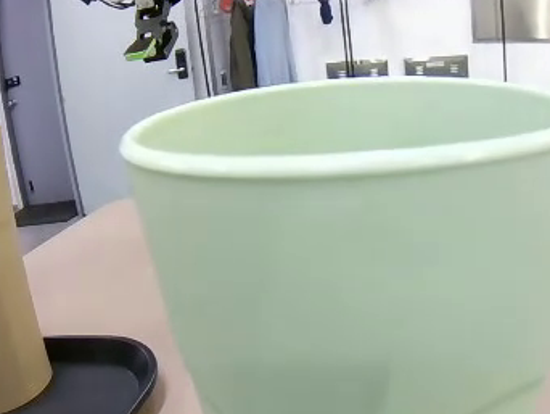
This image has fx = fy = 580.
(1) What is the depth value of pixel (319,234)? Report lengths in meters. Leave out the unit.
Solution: 0.065
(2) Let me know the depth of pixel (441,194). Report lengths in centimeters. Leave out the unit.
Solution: 6.2
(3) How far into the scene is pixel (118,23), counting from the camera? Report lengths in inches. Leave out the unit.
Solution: 159.6
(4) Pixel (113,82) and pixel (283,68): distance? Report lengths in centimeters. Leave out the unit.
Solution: 132.8
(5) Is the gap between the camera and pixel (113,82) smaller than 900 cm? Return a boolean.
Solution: true
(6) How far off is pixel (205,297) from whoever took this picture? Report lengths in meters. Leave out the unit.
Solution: 0.077
